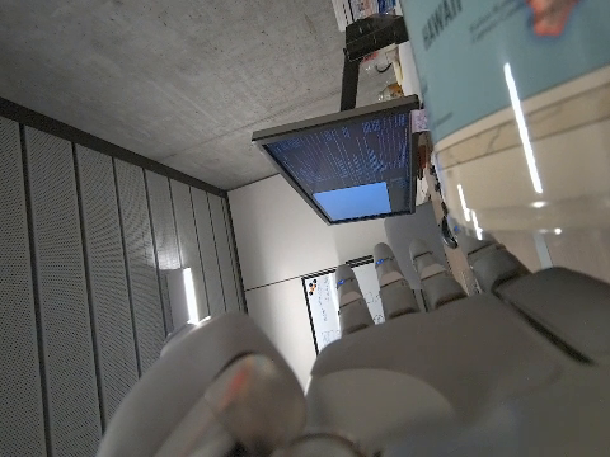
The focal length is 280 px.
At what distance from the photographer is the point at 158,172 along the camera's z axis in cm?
199.9

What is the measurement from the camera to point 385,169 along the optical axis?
0.79 metres

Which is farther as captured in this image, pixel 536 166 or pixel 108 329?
pixel 108 329

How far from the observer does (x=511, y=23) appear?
0.06 metres

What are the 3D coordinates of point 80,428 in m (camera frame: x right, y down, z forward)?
(-0.915, 0.763, 1.247)

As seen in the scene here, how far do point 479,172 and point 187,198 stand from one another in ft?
7.55

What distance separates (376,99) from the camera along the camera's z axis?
1.70 metres

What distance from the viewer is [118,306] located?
1532 millimetres

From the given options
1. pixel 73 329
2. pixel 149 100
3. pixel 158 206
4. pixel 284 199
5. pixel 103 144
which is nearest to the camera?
pixel 73 329

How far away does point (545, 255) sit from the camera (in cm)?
21.5

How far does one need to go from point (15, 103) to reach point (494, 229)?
1.89m

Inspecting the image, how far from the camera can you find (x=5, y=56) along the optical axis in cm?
117.4

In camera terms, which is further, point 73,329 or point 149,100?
point 149,100

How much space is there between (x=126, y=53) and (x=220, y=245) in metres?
1.38

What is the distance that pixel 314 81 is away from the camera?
156.1 centimetres

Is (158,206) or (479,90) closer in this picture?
(479,90)

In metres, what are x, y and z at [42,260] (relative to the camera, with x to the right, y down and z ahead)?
(-1.075, 0.128, 1.302)

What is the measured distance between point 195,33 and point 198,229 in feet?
4.22

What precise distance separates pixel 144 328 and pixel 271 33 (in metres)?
1.50

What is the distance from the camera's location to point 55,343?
4.128ft

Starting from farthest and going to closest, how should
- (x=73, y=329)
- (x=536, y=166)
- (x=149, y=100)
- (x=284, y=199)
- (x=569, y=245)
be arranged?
(x=284, y=199) → (x=149, y=100) → (x=73, y=329) → (x=569, y=245) → (x=536, y=166)

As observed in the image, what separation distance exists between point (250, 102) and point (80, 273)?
1126 mm

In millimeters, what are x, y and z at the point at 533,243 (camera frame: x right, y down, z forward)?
(207, 12, 233)
